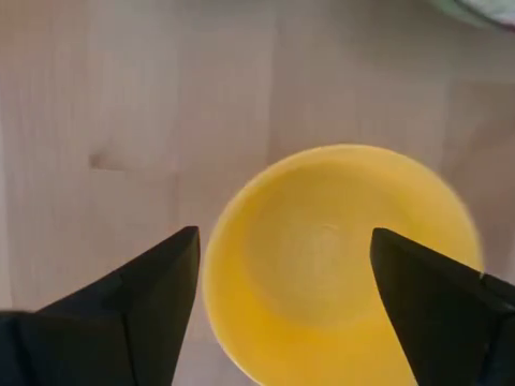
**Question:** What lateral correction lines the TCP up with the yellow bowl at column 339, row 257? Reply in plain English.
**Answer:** 36 mm right, more or less.

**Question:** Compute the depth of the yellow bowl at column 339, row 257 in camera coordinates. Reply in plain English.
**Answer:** Maybe 186 mm.

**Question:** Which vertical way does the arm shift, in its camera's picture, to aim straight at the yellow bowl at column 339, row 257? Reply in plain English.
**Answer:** Down from the camera's view.

